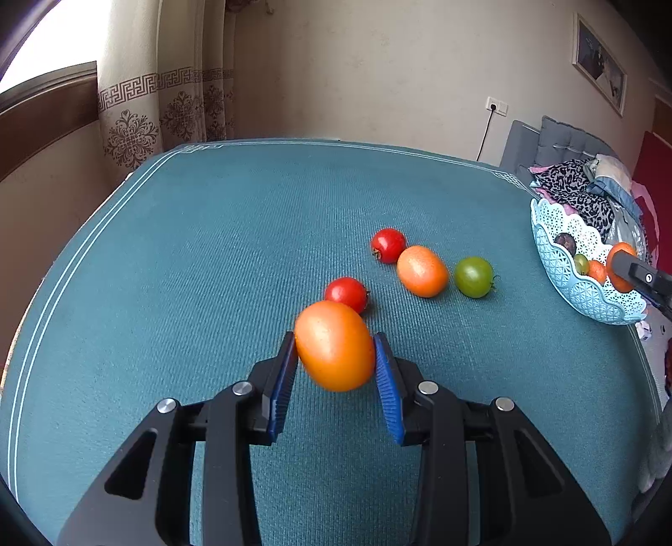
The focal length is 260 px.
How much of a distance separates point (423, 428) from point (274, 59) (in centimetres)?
146.9

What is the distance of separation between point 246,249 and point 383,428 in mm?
167

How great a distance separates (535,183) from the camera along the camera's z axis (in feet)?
3.795

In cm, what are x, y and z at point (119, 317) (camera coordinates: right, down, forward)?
(-15.8, 3.1, 14.2)

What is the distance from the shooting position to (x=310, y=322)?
110mm

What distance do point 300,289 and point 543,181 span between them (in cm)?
169.4

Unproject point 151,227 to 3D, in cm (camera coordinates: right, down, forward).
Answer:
(-18.4, -4.9, 21.2)

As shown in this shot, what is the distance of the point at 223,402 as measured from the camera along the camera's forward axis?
0.066 metres

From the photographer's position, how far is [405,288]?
7.77 inches

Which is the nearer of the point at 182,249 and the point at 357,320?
the point at 357,320

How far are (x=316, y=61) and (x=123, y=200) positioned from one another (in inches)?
48.94

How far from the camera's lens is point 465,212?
303 millimetres

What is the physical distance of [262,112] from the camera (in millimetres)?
1146

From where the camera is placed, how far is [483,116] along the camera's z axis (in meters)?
1.182

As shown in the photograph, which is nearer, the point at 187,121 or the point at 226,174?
the point at 226,174

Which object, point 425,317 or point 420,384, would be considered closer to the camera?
point 420,384

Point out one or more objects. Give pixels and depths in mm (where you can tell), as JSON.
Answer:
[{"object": "lace basket", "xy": [558, 269]}, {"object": "teal tabletop", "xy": [209, 251], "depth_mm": 198}, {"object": "orange tomato", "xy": [334, 345], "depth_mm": 103}]

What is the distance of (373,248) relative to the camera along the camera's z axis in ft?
0.679
